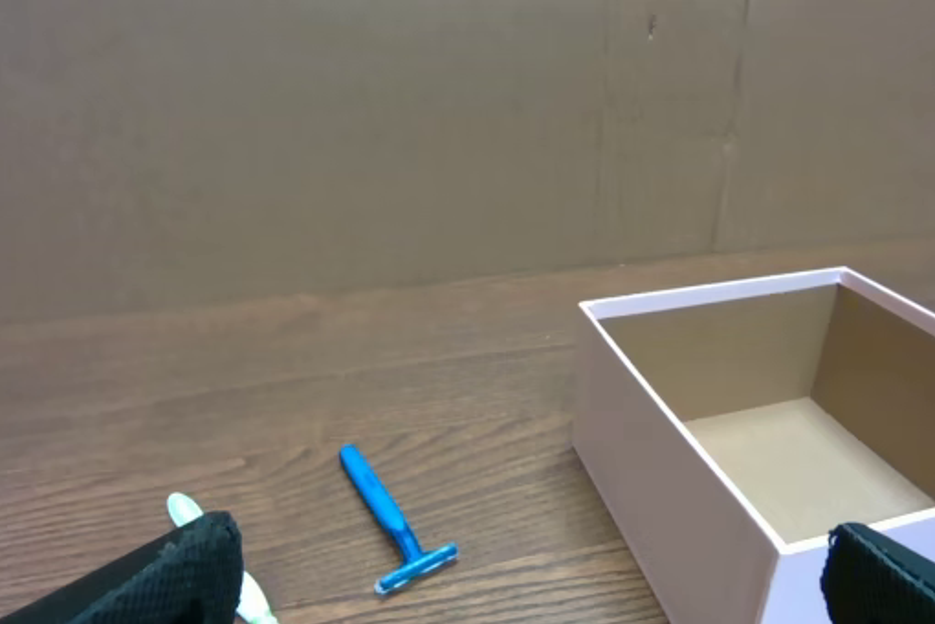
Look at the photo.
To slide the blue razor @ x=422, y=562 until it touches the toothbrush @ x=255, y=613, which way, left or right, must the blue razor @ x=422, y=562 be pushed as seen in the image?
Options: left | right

left

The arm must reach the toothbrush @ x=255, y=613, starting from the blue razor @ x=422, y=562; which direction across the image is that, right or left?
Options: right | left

left

